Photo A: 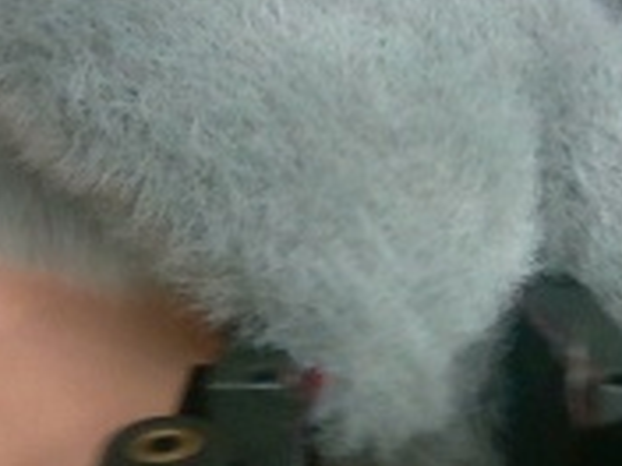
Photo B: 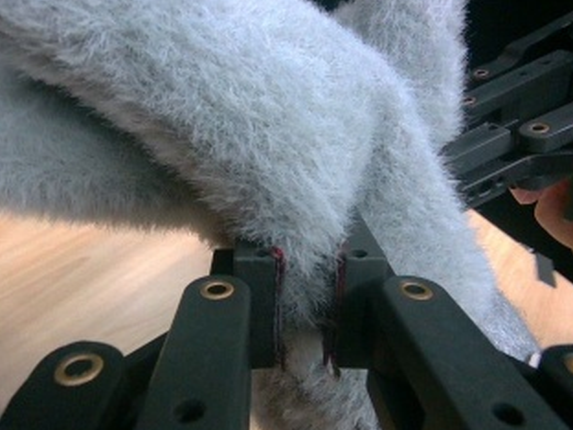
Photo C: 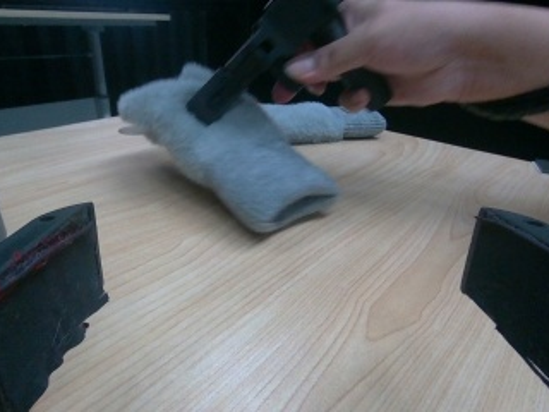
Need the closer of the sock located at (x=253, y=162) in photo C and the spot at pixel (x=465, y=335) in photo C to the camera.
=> the spot at pixel (x=465, y=335) in photo C
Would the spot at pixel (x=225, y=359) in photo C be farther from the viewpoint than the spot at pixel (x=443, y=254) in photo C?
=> no
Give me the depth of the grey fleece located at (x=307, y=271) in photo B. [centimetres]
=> 8.6 cm
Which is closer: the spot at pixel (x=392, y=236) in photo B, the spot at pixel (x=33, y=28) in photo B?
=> the spot at pixel (x=33, y=28) in photo B
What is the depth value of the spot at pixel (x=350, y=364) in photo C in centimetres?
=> 16.5 cm
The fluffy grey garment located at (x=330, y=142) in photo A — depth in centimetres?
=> 8.8 cm
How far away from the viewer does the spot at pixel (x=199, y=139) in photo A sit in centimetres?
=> 8.7 cm
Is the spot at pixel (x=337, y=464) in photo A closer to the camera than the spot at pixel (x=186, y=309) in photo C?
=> yes
